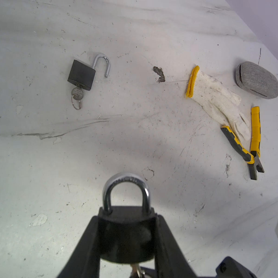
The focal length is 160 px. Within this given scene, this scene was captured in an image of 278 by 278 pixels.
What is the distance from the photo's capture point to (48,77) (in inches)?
7.77

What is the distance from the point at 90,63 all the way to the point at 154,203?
23.3cm

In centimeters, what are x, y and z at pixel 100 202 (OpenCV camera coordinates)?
(-5.6, 8.6, 22.3)

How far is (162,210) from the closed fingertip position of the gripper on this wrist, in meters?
0.20

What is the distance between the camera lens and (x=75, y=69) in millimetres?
204

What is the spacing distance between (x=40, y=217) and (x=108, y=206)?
0.15 metres

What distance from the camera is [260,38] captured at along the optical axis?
481 millimetres

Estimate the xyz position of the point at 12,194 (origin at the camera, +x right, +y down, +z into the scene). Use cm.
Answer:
(-14.7, 6.0, 17.2)

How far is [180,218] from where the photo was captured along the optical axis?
0.30m

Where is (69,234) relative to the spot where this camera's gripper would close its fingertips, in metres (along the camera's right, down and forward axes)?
(-0.084, 0.067, 0.106)

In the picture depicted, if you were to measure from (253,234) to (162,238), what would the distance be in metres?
0.47

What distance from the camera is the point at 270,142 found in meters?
0.48

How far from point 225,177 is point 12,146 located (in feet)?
1.31

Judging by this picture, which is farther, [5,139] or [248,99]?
[248,99]

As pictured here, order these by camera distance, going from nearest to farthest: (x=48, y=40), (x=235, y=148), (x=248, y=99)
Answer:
1. (x=48, y=40)
2. (x=235, y=148)
3. (x=248, y=99)

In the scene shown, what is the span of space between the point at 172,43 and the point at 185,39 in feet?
0.13

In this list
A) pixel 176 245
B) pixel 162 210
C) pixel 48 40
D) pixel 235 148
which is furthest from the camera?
pixel 235 148

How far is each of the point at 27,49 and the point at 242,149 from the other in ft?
1.45

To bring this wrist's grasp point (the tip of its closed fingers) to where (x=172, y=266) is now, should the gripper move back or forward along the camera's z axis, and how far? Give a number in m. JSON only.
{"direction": "back", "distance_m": 0.033}

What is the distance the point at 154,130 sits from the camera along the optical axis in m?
0.28

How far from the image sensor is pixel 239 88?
41.2cm

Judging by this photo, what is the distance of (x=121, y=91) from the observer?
0.817ft

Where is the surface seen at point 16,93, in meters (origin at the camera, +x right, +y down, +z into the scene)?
(-0.148, -0.052, 0.179)

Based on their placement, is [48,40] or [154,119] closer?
[48,40]

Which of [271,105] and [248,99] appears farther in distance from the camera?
[271,105]

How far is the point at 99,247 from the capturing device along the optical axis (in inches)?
3.27

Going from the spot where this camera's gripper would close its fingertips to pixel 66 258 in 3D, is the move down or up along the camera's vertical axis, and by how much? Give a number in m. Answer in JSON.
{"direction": "down", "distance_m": 0.094}
